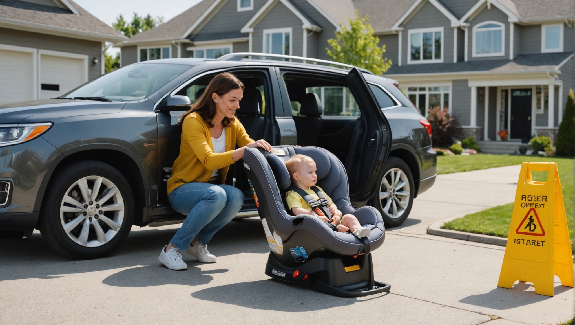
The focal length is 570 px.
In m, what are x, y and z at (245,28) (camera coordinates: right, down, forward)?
(-2.17, -6.88, 29.39)

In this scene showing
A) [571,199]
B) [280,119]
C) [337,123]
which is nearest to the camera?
[280,119]

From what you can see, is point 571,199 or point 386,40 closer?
point 571,199

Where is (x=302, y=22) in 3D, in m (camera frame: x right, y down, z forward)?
(0.75, -6.93, 28.23)

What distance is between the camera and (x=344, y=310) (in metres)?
3.91

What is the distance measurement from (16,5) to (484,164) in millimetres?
14131

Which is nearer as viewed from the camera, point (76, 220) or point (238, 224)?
point (76, 220)

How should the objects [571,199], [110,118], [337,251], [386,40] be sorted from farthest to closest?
1. [386,40]
2. [571,199]
3. [110,118]
4. [337,251]

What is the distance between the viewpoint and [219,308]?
3.88m

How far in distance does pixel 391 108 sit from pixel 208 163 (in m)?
3.30

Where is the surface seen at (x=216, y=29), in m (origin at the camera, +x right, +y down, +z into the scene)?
(-3.90, -7.34, 31.48)

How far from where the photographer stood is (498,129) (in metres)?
28.2

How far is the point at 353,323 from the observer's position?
3660mm

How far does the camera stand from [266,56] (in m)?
6.20

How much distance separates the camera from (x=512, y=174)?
585 inches

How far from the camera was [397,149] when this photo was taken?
725 cm

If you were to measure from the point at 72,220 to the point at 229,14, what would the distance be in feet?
91.5

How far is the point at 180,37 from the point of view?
104 ft

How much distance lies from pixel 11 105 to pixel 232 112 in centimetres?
193

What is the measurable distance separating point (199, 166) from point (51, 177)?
123 cm

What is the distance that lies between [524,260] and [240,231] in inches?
133

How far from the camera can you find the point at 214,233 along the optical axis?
5.12 meters

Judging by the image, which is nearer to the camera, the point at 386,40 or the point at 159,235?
the point at 159,235
